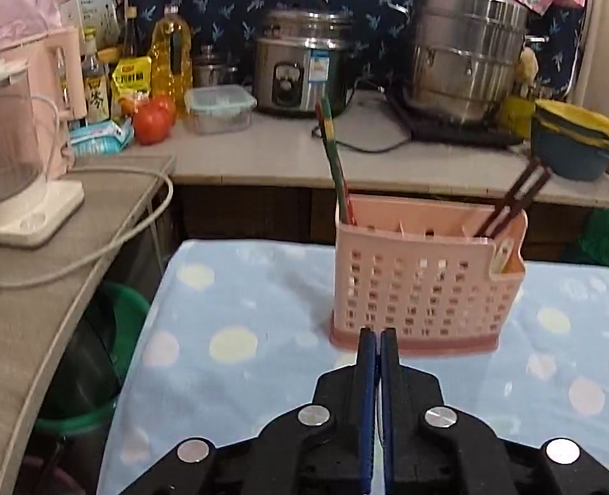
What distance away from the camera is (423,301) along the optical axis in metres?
0.352

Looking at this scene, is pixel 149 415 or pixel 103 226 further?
pixel 103 226

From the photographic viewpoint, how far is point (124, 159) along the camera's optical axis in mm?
643

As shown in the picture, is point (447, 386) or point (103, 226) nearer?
point (447, 386)

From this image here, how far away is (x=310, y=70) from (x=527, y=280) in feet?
2.138

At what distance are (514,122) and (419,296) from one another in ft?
2.736

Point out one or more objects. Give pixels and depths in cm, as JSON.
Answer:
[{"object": "blue dotted worktop", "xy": [264, 308], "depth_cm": 45.1}]

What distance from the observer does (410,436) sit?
0.074 metres

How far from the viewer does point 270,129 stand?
0.857m

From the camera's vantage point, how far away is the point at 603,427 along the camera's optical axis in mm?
281

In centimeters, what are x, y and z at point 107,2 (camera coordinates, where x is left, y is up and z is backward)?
(64.6, 72.0, -91.2)

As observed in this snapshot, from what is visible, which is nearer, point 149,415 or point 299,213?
point 149,415

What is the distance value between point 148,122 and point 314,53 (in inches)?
15.69

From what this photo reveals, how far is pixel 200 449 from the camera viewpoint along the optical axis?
7.1 centimetres

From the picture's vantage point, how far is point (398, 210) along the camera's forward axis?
37.3 centimetres

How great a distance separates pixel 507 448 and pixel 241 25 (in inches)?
49.08

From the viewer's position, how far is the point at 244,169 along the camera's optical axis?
2.244 ft

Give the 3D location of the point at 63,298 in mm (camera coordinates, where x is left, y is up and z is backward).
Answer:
(261, -54, -358)
